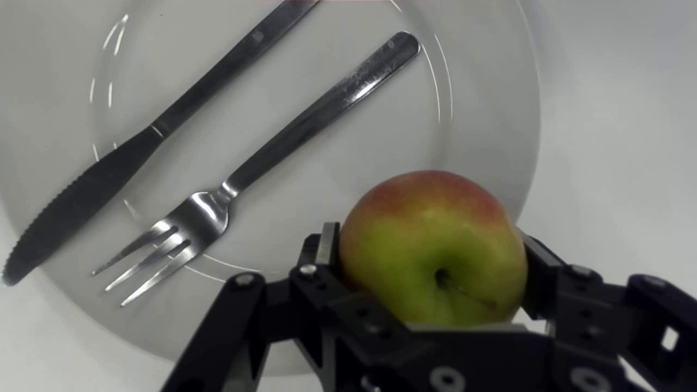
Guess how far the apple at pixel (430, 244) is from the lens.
Around 0.125 meters.
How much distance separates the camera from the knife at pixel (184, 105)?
Around 0.204 meters.
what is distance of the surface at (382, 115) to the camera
Around 0.217 meters.
